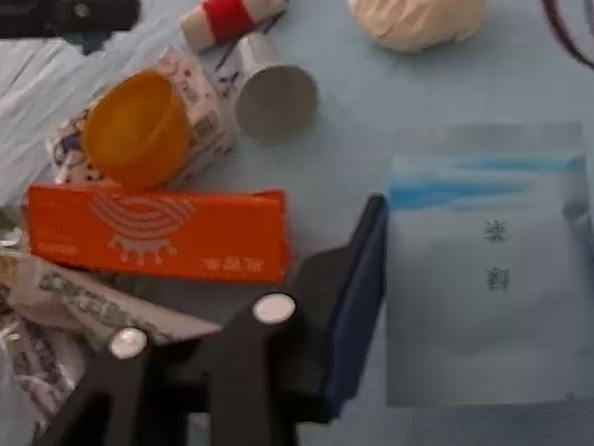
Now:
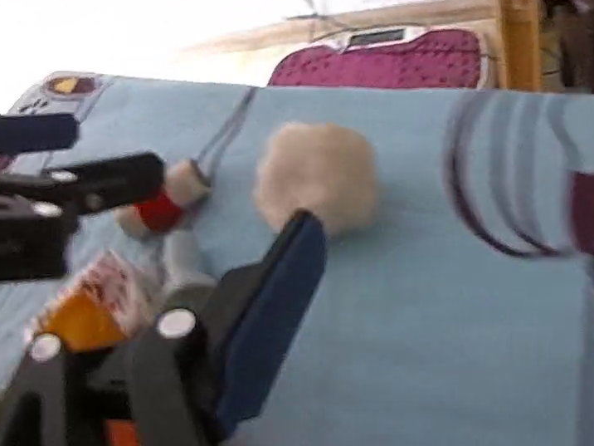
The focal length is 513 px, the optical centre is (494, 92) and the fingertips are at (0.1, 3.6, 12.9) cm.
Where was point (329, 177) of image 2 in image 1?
out of view
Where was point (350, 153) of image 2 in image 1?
out of view
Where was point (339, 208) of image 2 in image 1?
[449, 8]
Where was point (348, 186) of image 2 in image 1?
out of view
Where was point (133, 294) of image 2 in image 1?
[203, 88]
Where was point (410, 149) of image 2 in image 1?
out of view
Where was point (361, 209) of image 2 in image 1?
[468, 14]
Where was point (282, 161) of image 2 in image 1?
out of view
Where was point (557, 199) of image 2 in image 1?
out of view
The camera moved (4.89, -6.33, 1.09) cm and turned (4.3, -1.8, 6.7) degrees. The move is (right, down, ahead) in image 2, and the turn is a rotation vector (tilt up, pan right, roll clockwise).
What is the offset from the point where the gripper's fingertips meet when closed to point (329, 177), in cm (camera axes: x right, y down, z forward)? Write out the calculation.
In image 1: out of view, so can't triangulate
Depth ≈ 19.8 cm
Right of the camera ≈ -6.7 cm
Down from the camera ≈ 3.5 cm
Offset = (right, down, depth) − fingertips = (-6.7, 3.5, 19.8) − (0.1, 3.6, 12.9) = (-6.8, -0.1, 6.9) cm
Between the fingers? no
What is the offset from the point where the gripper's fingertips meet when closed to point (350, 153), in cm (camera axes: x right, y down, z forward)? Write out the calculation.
In image 1: out of view, so can't triangulate
Depth ≈ 20.3 cm
Right of the camera ≈ -5.9 cm
Down from the camera ≈ 2.5 cm
Offset = (right, down, depth) − fingertips = (-5.9, 2.5, 20.3) − (0.1, 3.6, 12.9) = (-6.0, -1.1, 7.4) cm
Between the fingers? no
